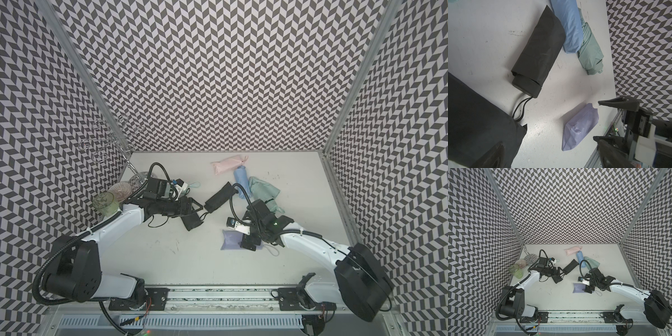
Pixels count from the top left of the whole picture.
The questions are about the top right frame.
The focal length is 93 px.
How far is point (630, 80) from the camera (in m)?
0.598
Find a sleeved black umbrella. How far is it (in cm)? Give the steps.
Location: (538, 47)
Opposite edges: (526, 45), (555, 59)
Size in pixels = √((555 - 526)² + (59 - 45)²) = 32 px
Real size ≈ 6.7 cm
Distance from the camera = focal length · real size / size in pixels = 93 · 6.7 / 32 = 19.5 cm
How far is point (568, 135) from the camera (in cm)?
25.1
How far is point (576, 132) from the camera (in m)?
0.240
